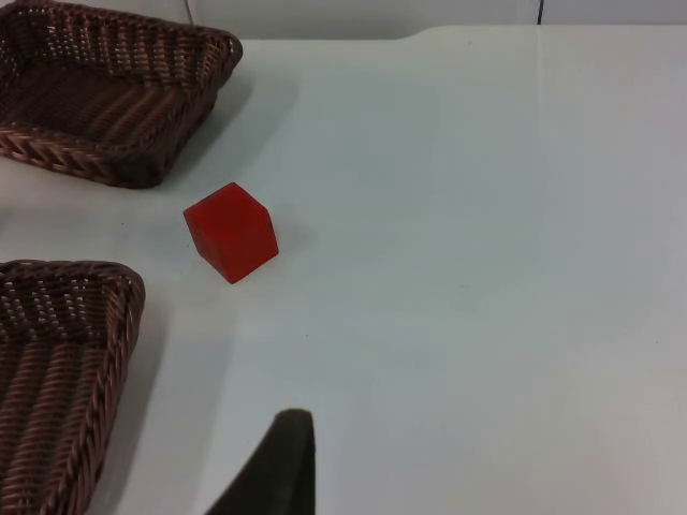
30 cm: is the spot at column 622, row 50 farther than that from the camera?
Yes

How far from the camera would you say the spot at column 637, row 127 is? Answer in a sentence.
That's 59.2 cm.

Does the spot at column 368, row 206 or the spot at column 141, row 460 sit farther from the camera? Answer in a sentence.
That's the spot at column 368, row 206.

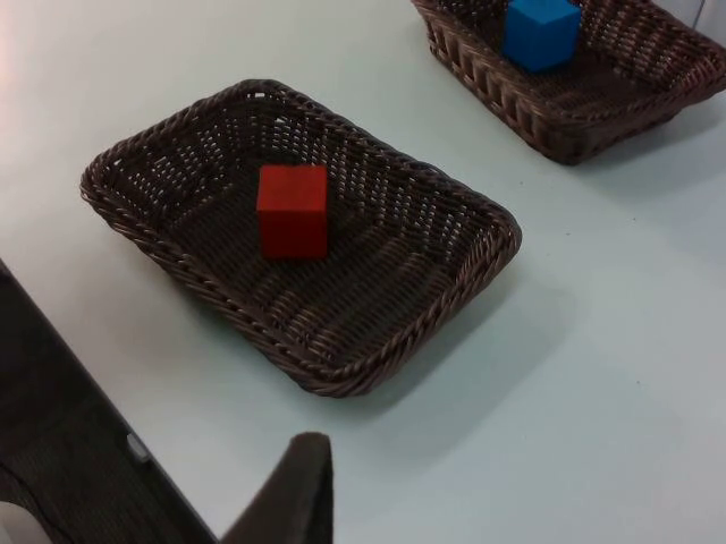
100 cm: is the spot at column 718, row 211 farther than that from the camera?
No

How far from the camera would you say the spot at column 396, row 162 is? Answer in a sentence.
That's 51.5 cm.

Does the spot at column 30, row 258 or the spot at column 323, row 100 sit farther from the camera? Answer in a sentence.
That's the spot at column 323, row 100.

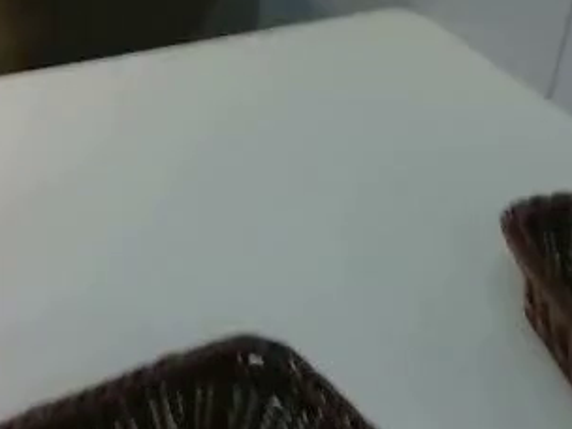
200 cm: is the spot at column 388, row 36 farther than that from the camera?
No

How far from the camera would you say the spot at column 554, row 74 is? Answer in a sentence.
That's 102.5 cm.

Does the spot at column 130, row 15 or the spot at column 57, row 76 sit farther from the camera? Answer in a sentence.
That's the spot at column 130, row 15.

